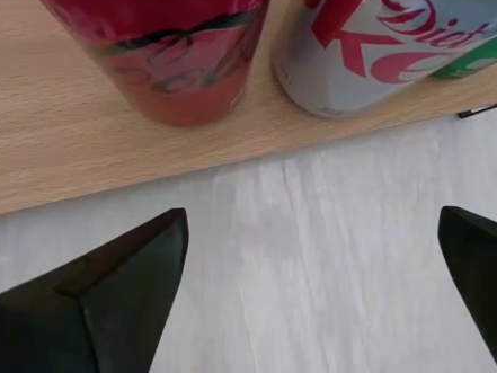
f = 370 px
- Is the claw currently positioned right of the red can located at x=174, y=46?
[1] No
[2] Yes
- 2
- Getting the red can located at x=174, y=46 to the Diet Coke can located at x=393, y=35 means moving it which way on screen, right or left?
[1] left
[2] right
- 2
